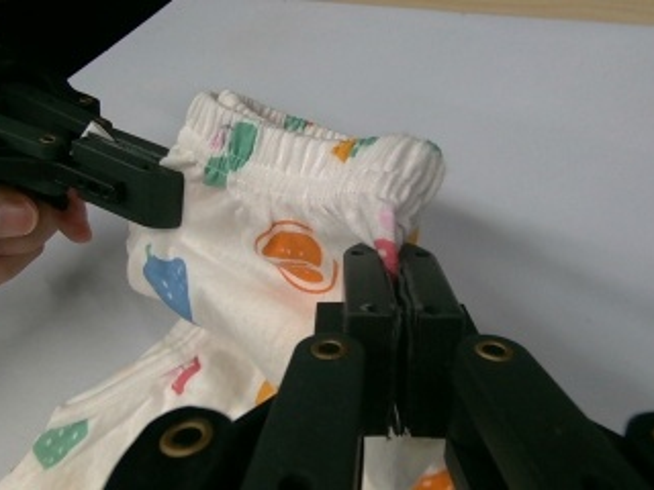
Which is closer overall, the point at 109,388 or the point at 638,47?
the point at 109,388

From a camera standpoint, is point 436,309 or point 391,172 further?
point 391,172

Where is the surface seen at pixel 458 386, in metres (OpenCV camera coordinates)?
(0.020, 0.022, 0.067)

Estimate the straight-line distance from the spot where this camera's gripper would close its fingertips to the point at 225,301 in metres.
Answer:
0.06

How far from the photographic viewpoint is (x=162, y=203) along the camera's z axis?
15.7 centimetres

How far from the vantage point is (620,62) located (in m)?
0.22

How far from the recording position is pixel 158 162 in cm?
15.7

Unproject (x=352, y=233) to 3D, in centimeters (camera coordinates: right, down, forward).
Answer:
(0.7, -0.3, 12.3)

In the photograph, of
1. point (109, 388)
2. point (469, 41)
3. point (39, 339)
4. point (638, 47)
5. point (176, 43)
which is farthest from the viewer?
point (176, 43)

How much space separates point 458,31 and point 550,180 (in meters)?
0.15

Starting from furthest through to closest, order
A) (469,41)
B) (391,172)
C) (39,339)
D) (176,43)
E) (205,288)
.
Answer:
(176,43) > (469,41) > (39,339) > (205,288) > (391,172)

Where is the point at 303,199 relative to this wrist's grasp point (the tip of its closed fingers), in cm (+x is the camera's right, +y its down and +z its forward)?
(-1.9, -2.0, 1.8)

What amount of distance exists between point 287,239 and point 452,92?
162 millimetres

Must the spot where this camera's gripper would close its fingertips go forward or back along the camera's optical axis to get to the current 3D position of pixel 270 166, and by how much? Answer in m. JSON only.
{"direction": "forward", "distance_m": 0.027}

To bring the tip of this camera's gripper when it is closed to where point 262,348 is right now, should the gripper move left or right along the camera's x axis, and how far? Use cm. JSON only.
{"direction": "left", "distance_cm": 3.2}

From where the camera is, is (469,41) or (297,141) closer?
(297,141)

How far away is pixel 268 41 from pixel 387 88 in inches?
6.22

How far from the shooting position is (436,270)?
0.298 feet

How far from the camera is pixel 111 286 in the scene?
0.25 m

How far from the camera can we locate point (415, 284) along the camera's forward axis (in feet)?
0.28

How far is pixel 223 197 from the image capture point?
0.15 meters

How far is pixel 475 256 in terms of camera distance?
18.0 cm

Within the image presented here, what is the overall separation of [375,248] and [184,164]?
8.1 centimetres

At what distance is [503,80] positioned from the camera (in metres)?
0.24

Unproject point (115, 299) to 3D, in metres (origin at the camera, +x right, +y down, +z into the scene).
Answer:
(-0.114, 0.029, 0.243)

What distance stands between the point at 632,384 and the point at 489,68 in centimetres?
18.8

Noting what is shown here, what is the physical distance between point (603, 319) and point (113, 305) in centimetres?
22.8
